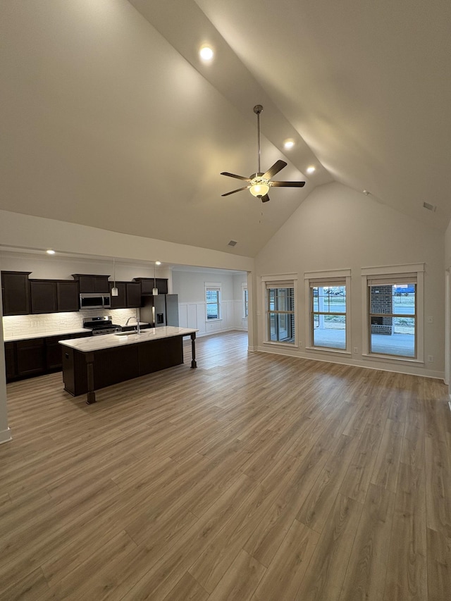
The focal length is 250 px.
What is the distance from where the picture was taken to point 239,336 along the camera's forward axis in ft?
32.6

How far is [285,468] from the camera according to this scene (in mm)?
2457

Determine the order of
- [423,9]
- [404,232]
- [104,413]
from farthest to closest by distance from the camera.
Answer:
[404,232] → [104,413] → [423,9]

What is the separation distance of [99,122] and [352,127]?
2699 millimetres

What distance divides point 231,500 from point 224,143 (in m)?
4.27

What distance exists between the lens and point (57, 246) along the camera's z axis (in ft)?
11.8

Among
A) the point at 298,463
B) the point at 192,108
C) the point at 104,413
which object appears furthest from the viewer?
the point at 104,413

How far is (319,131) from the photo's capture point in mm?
3184

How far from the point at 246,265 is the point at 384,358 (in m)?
4.10

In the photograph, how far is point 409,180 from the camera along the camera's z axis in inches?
121

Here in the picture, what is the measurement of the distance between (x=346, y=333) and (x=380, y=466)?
3805 mm

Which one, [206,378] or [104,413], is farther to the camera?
[206,378]

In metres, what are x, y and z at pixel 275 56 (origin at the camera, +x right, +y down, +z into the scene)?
(0.43, -2.12, 2.14)

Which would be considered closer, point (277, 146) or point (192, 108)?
point (192, 108)

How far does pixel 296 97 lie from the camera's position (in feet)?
8.73

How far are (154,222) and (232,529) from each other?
4274mm

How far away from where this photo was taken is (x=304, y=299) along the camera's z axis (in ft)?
21.4

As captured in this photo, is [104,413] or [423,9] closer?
[423,9]

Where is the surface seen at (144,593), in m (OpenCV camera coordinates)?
(-0.47, 1.68, 1.42)

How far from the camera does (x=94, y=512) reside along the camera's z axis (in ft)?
6.53

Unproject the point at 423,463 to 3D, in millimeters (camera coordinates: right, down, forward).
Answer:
(2001, 1649, 2490)

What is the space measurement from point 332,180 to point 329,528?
6.39 m

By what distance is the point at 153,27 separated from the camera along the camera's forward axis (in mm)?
2260
